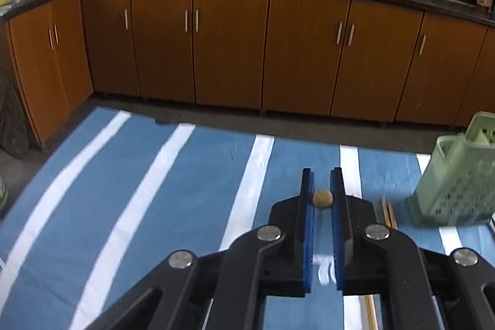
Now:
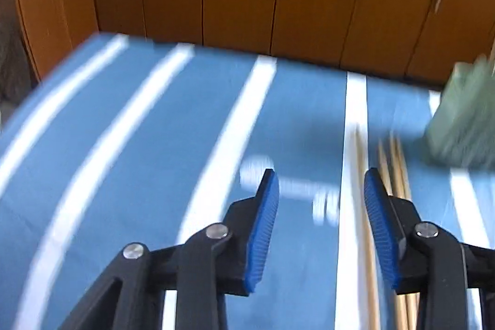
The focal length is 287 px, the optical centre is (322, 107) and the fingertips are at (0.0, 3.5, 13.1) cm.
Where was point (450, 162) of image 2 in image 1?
[439, 221]
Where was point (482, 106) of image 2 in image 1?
[465, 171]
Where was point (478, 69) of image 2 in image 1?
[458, 143]
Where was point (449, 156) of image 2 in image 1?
[437, 215]
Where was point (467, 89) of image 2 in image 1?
[450, 158]
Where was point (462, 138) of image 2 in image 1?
[448, 198]
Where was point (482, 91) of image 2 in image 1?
[464, 159]
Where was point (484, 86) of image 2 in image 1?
[465, 154]
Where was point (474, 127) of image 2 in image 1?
[459, 189]
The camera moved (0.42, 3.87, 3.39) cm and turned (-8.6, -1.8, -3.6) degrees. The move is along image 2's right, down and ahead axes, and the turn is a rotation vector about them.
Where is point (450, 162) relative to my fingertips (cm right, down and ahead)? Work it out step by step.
Match in image 1: (439, 221)
Lens distortion: too large to triangulate
Depth by eye: about 30.8 cm
Right of the camera: about 15.1 cm
Down from the camera: about 6.4 cm
Offset = (right, down, depth) - fingertips = (15.1, 6.4, 30.8) - (0.0, 3.5, 13.1) = (15.1, 2.9, 17.7) cm
Between the fingers? no
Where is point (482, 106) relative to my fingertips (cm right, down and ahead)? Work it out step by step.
Match in image 1: (465, 171)
Lens distortion: too large to triangulate
Depth by eye: about 24.9 cm
Right of the camera: about 15.6 cm
Down from the camera: about -0.1 cm
Offset = (right, down, depth) - fingertips = (15.6, -0.1, 24.9) - (0.0, 3.5, 13.1) = (15.6, -3.6, 11.8) cm
Between the fingers? no
